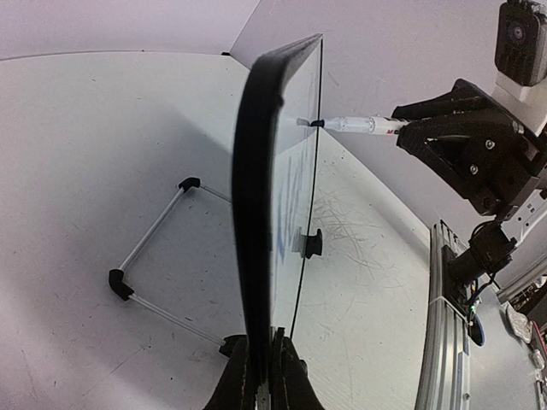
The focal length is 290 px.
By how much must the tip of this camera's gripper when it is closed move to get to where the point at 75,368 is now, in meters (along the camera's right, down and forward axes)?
(-0.124, 0.058, 0.045)

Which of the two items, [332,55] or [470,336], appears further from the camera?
[332,55]

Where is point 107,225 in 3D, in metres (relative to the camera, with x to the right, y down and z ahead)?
(-0.138, 0.022, 0.227)

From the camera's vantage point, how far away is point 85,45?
42.0 centimetres

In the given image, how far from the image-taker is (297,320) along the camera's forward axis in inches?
10.41

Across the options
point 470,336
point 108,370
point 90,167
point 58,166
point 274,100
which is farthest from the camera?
point 470,336

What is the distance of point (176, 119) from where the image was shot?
0.39 metres

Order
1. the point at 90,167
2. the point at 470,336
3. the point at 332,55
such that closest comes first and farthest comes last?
the point at 90,167 < the point at 470,336 < the point at 332,55

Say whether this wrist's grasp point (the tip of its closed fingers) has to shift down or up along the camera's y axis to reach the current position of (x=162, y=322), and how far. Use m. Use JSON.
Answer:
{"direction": "down", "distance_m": 0.041}

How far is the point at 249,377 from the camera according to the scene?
71 mm

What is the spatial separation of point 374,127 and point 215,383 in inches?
8.01

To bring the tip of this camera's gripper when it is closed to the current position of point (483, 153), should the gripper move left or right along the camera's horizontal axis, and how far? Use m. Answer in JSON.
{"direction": "right", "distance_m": 0.142}

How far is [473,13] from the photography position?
462 mm

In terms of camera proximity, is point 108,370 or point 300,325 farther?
point 300,325

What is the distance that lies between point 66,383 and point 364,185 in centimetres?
58.8

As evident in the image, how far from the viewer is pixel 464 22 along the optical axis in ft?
1.59

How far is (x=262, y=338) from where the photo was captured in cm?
6.9

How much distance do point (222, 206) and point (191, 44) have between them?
1.702 feet

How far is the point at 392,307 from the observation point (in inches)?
14.01

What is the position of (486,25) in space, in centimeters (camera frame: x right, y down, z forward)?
(51.2, -40.6, 45.4)

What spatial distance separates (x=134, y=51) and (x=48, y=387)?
0.56 metres

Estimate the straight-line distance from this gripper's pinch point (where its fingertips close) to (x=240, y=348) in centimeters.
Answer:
1.6

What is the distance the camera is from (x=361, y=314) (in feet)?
1.04

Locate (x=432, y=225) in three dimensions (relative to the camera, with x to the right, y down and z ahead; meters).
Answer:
(0.428, 0.067, 0.662)

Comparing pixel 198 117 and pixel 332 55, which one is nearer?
pixel 198 117

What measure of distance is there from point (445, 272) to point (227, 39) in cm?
78.1

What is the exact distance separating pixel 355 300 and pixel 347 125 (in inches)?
9.91
